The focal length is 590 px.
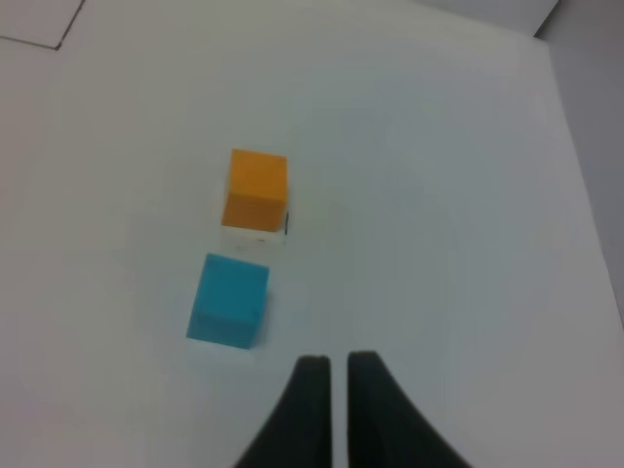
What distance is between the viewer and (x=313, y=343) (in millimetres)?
400

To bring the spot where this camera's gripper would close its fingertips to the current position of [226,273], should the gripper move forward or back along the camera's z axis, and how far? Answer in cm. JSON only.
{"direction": "forward", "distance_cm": 24.5}

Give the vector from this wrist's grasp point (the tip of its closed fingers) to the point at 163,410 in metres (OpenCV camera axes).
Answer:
(-0.090, 0.072, 0.225)

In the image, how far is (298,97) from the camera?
54.5 cm

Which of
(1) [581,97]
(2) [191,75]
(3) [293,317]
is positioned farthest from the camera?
(1) [581,97]

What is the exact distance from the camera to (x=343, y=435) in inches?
14.49

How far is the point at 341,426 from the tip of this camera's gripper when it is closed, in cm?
26.7

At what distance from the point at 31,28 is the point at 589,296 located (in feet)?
1.69

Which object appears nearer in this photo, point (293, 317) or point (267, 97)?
point (293, 317)

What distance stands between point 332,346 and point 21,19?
0.38 metres

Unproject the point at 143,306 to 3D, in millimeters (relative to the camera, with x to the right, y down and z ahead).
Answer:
(-108, 46, 380)

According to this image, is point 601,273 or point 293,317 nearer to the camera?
point 293,317

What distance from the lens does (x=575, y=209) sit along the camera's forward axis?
22.18 inches

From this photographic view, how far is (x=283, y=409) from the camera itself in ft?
0.31

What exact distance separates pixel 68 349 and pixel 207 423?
0.09m

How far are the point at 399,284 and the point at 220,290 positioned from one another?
5.98 inches

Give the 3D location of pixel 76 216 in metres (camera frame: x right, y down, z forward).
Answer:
(-0.161, -0.012, 0.405)

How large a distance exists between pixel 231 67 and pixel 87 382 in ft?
1.03

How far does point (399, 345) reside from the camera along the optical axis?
41.8 cm

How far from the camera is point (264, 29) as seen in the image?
59.0cm

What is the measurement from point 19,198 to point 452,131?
1.265ft

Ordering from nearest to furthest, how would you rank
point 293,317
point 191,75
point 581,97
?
point 293,317
point 191,75
point 581,97

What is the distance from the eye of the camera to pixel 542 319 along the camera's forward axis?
471 millimetres

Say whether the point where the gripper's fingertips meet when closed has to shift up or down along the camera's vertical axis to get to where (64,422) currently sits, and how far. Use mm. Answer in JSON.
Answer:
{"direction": "down", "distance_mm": 72}

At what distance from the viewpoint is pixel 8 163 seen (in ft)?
1.36

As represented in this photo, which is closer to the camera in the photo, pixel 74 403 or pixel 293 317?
pixel 74 403

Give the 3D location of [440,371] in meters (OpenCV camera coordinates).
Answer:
(0.088, 0.095, 0.415)
